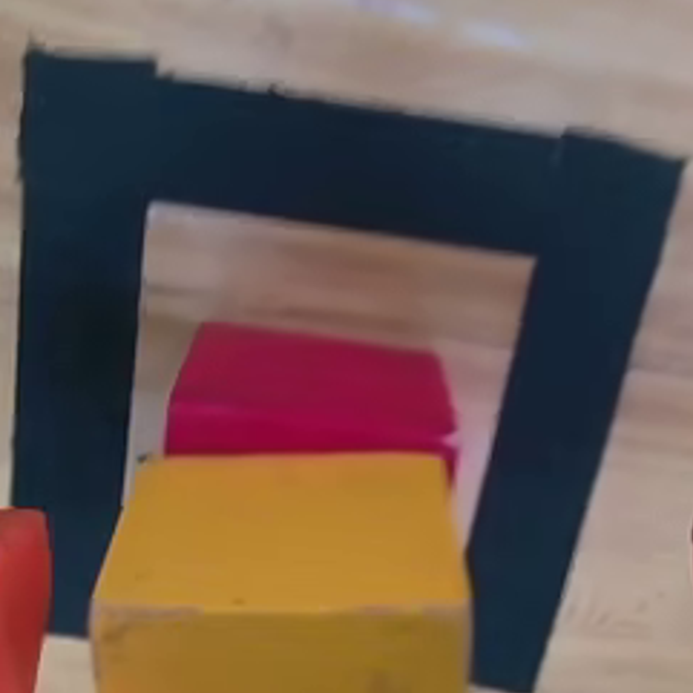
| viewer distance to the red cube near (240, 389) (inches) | 6.5 |
